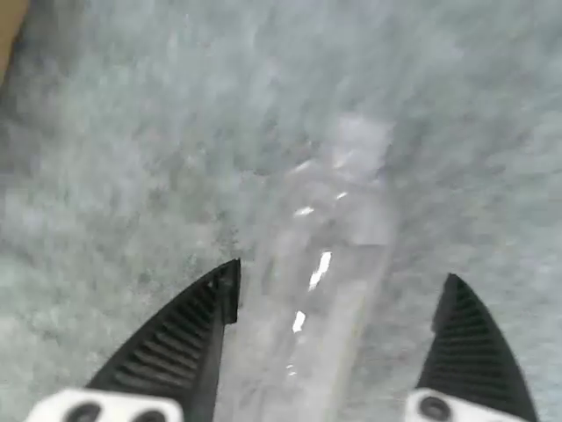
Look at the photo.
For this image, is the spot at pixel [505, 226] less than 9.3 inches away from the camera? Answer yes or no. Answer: Yes
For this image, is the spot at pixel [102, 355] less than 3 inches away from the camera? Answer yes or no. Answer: No
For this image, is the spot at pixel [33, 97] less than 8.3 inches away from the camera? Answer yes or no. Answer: Yes
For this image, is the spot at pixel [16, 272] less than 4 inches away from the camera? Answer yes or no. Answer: No
